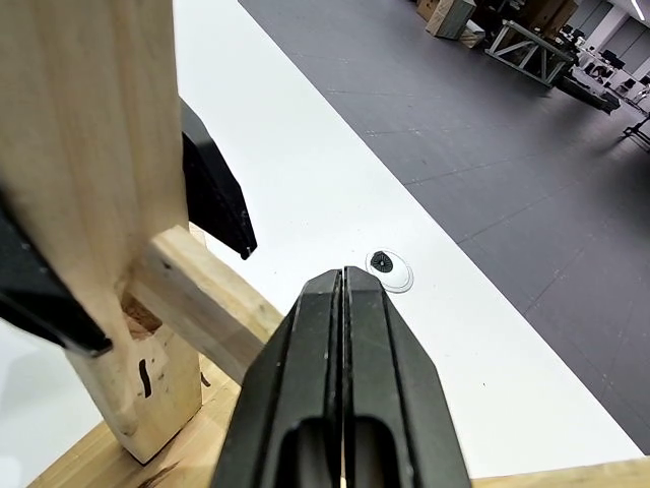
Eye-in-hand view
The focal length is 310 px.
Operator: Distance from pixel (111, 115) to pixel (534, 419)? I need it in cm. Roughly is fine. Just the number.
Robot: 37
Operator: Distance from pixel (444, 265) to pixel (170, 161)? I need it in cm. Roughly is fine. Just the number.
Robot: 34
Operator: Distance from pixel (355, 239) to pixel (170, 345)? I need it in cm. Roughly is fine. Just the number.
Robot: 24
